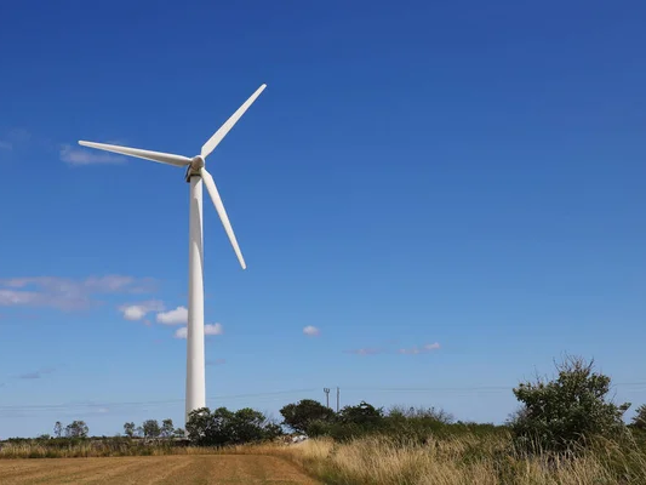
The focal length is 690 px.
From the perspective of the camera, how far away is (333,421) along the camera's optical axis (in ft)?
244

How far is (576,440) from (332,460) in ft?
55.1

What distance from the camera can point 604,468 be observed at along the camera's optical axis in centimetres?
1634

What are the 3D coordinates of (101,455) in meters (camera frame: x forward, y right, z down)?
(60.15, -19.39, 18.60)

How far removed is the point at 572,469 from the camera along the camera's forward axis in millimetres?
16997

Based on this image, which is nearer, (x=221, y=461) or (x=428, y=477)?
(x=428, y=477)

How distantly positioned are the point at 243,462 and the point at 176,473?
10716 millimetres

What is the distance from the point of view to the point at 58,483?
2835 centimetres

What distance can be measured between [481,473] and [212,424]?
52.5 meters

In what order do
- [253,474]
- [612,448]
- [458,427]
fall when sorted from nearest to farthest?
[612,448]
[253,474]
[458,427]

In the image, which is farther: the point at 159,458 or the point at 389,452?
the point at 159,458

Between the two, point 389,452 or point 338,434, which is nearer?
point 389,452

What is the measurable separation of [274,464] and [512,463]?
2394cm

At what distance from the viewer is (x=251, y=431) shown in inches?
2704

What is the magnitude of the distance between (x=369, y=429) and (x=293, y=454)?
6130 millimetres

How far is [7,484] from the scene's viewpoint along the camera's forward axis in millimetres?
27587

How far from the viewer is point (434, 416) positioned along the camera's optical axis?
4875 cm

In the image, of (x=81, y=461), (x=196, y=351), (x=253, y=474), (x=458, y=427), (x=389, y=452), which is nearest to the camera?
(x=389, y=452)

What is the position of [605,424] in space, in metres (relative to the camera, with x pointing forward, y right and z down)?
(20.77, 8.38, 5.42)

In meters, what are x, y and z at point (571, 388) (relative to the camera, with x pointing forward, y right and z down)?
(21.90, 7.78, 4.58)

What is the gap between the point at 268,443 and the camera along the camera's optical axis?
64716 mm

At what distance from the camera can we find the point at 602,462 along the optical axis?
17.5 meters

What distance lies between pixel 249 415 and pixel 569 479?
2221 inches
